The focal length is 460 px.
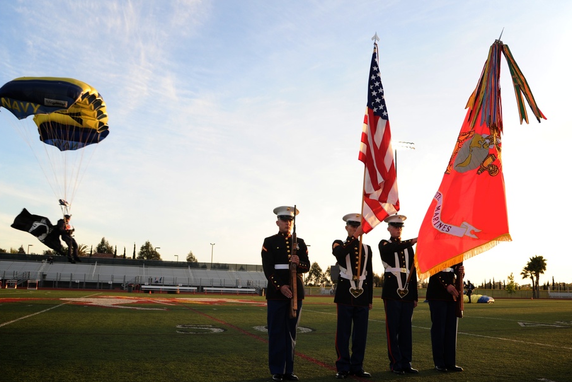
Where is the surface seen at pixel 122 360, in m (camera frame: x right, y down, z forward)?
(-2.25, 2.34, 6.40)

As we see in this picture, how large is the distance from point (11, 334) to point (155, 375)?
446 cm

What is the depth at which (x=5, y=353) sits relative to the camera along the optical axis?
257 inches

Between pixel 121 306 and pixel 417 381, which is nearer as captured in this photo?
pixel 417 381

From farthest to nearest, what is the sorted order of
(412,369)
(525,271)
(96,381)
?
1. (525,271)
2. (412,369)
3. (96,381)

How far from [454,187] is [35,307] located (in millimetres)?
14016

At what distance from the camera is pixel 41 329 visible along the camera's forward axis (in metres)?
9.24

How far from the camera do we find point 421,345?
8747 millimetres

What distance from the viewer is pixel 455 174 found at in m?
6.85

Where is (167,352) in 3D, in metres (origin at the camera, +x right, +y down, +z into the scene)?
(-1.83, 2.50, 7.22)

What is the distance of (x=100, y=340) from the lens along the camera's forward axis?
26.8ft

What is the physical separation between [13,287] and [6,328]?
37731 millimetres

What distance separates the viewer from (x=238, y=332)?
10.2 metres

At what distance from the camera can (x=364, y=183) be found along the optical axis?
22.4ft

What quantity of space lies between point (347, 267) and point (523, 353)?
12.5ft

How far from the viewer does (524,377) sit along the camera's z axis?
19.0ft

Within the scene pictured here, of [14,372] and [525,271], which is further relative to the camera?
[525,271]

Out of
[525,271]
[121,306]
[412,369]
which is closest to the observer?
[412,369]

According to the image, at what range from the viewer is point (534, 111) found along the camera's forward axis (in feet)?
22.0

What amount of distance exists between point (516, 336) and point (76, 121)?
18507 millimetres

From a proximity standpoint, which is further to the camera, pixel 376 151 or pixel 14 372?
pixel 376 151

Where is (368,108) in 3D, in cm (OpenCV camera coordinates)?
(131, -131, 737)

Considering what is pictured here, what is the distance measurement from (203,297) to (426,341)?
25.5m
